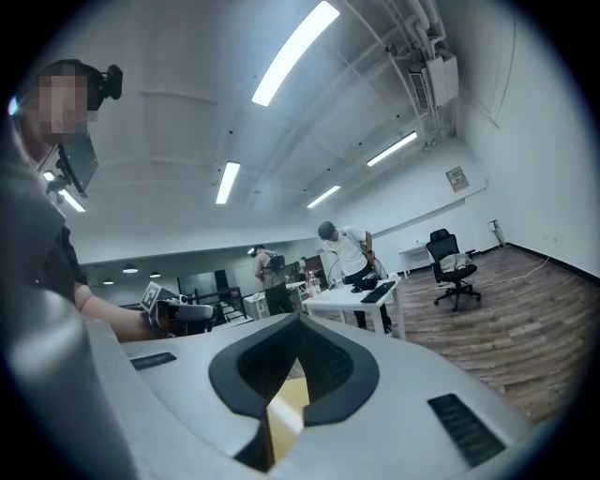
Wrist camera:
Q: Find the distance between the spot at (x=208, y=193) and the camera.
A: 3766 millimetres
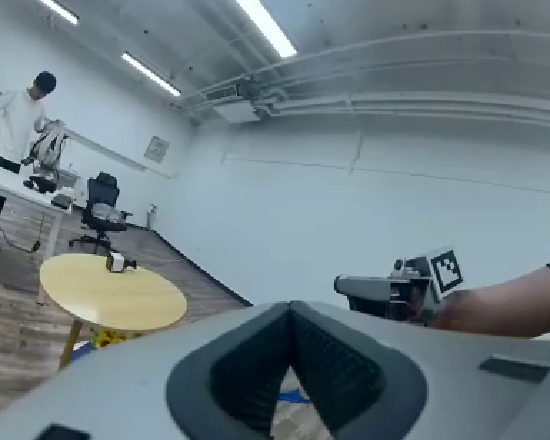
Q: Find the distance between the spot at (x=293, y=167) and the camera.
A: 3262 millimetres
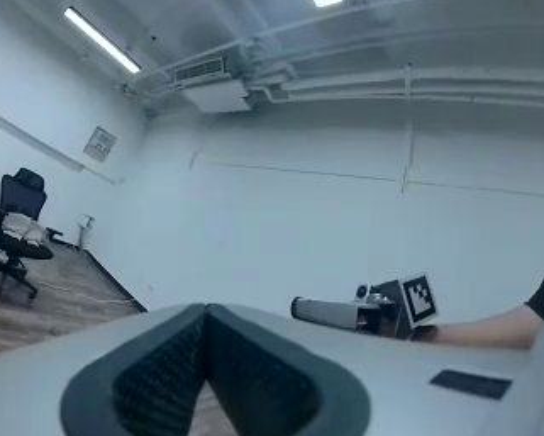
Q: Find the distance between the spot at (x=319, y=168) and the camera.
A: 2710 millimetres
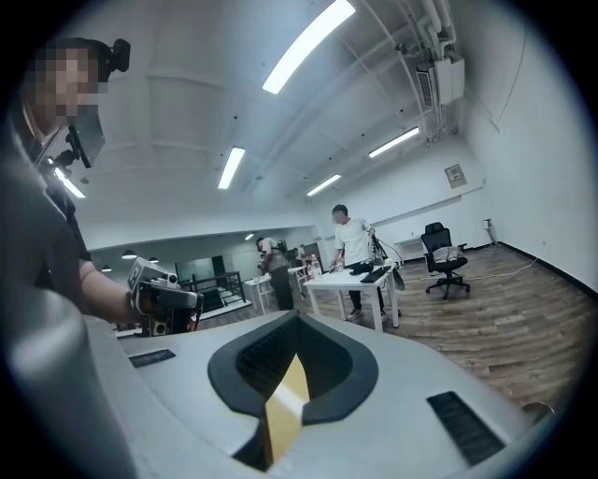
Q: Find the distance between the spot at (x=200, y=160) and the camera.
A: 2906 millimetres
